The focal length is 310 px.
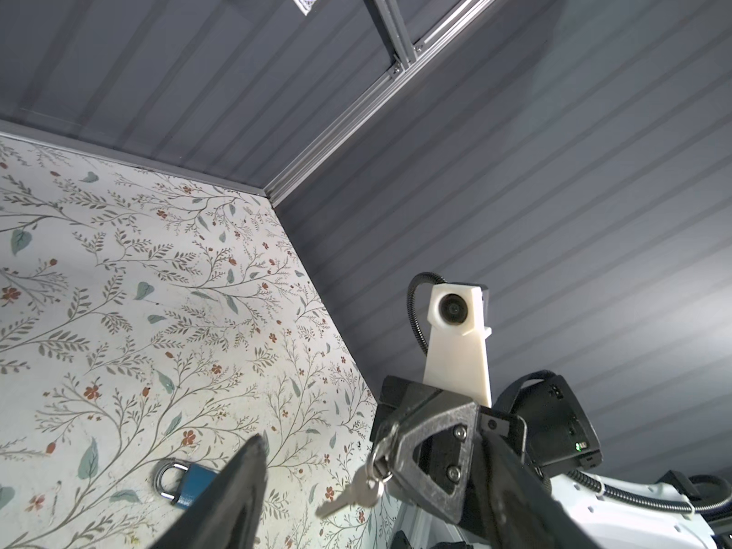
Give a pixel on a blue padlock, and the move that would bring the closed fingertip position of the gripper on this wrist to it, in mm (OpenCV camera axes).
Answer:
(191,485), offset (-183, 154, 228)

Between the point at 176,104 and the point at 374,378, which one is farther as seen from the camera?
the point at 374,378

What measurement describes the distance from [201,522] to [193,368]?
0.397 meters

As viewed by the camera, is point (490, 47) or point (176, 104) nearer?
point (176, 104)

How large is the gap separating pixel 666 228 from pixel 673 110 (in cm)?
19.5

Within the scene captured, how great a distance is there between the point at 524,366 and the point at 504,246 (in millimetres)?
241

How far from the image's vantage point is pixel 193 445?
35.7 cm

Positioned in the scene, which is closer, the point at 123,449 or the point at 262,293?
the point at 123,449

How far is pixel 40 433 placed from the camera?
0.267m

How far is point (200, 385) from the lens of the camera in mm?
399

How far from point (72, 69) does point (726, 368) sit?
1.080m

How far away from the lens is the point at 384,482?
14.3 centimetres

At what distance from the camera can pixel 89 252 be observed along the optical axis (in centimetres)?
37.4

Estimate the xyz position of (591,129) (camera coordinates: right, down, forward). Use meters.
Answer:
(0.430, -0.259, 0.579)

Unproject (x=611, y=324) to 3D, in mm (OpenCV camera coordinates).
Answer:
(475, 91, 587)

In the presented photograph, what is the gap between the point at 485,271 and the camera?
2.183 feet

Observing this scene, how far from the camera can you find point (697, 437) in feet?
1.802

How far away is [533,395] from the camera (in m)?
0.256
